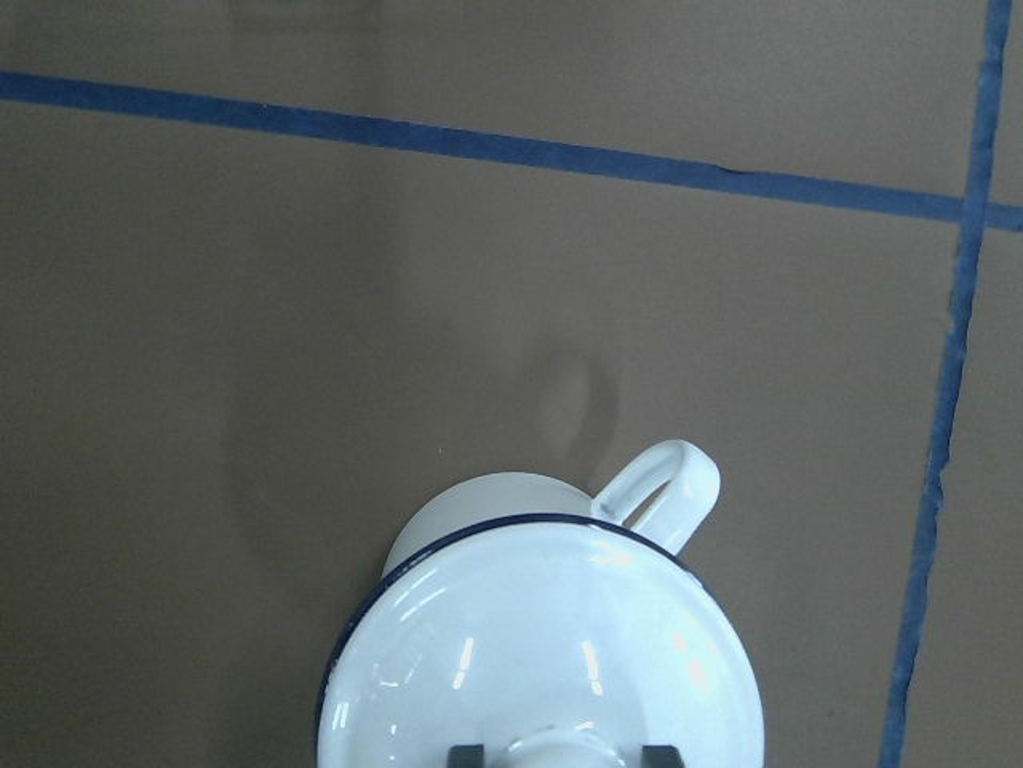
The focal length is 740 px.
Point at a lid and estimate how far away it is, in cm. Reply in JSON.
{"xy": [534, 624], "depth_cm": 17.3}
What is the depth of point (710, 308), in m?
0.280
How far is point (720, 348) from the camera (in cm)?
28.2
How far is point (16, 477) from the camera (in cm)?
26.8
